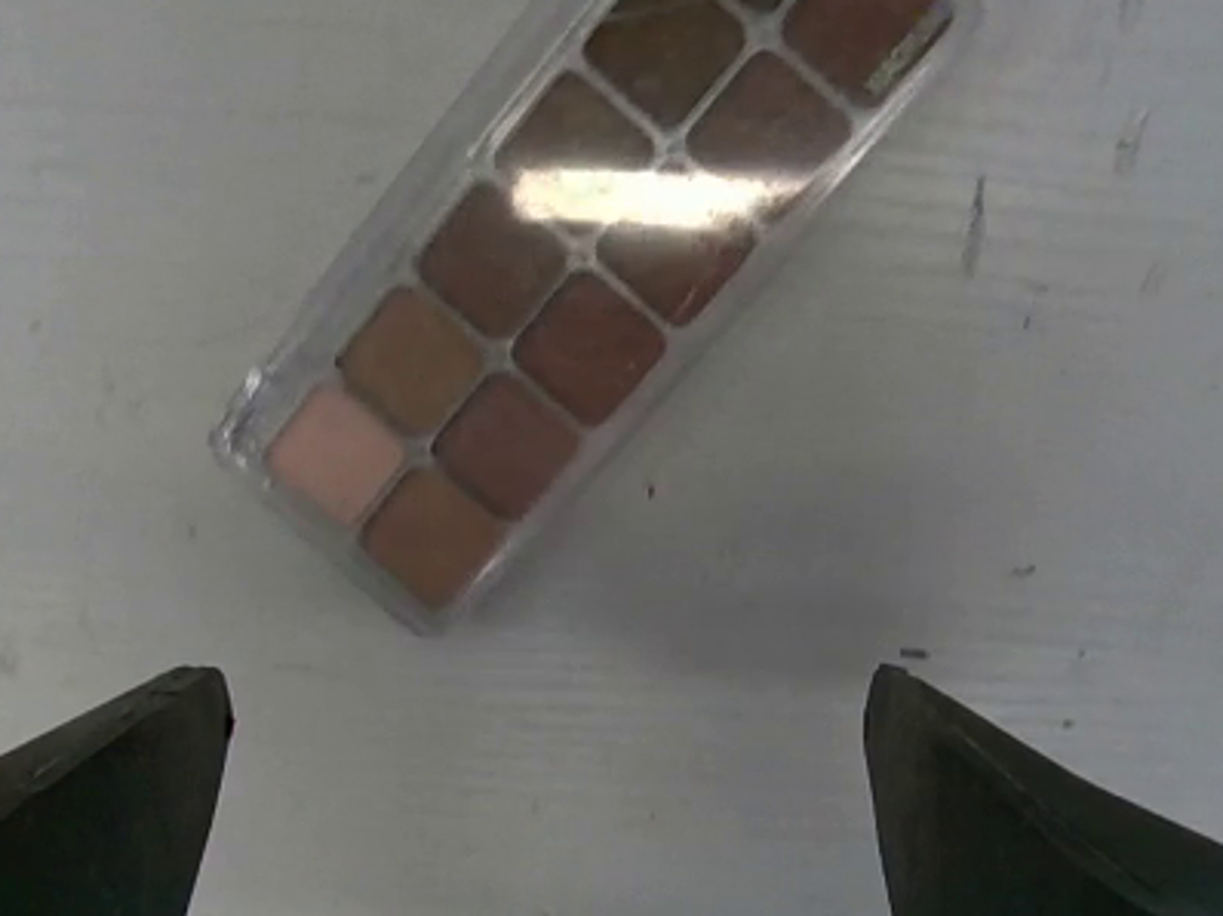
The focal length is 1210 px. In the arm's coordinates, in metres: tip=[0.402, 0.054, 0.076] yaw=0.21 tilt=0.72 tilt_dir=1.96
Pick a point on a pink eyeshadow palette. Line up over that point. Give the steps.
Pink eyeshadow palette: at (739, 29)
Spot straight below the gripper: (610, 605)
Offset right in the picture ≈ 0.019 m
Offset up in the picture ≈ 0.091 m
Picture right, in the arm's axes = (cos(yaw), sin(yaw)) = (cos(0.21), sin(0.21)) = (0.978, 0.208)
Picture up, in the arm's axes = (-sin(yaw), cos(yaw)) = (-0.208, 0.978)
Move = offset right × picture right + offset up × picture up = 0.019 × (0.978, 0.208) + 0.091 × (-0.208, 0.978) = (0.000, 0.093) m
Goal = tip + move = (0.402, 0.054) + (0.000, 0.093) = (0.402, 0.147) m
Distance to move = √(0.000² + 0.093²) = 0.093 m
Lined up before moving (within 0.02 m)? 0.093 ≥ 0.02, so no
